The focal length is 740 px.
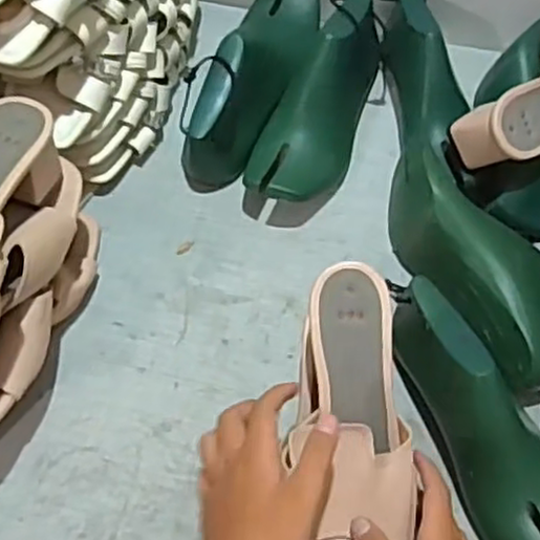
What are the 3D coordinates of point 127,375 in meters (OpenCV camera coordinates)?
(-0.116, 0.086, 0.612)

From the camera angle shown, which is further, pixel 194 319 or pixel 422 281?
pixel 194 319

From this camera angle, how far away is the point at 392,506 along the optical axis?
493mm

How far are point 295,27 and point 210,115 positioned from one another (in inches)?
5.88

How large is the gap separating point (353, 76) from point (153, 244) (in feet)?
0.801

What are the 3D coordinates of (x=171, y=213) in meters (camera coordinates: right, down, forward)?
(-0.090, -0.052, 0.682)

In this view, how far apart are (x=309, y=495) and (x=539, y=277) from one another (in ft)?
0.953

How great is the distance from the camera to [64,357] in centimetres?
62.2

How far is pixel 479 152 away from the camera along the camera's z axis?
62.4 cm

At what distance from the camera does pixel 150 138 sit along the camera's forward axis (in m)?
0.695

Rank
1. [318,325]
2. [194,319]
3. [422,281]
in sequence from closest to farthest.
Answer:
[318,325] → [422,281] → [194,319]

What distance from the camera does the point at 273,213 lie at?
2.229ft

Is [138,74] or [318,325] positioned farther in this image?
[138,74]

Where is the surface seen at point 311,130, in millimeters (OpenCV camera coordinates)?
(39, -127, 669)

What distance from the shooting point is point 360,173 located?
0.700m

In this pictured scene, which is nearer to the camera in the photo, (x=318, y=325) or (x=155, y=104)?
(x=318, y=325)

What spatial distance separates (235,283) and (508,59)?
332mm

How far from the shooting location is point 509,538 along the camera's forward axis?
51.5 cm

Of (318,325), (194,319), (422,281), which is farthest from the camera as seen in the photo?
(194,319)

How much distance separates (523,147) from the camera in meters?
0.591

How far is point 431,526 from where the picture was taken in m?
0.476

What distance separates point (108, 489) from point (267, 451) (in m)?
0.171

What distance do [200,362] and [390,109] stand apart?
313 mm
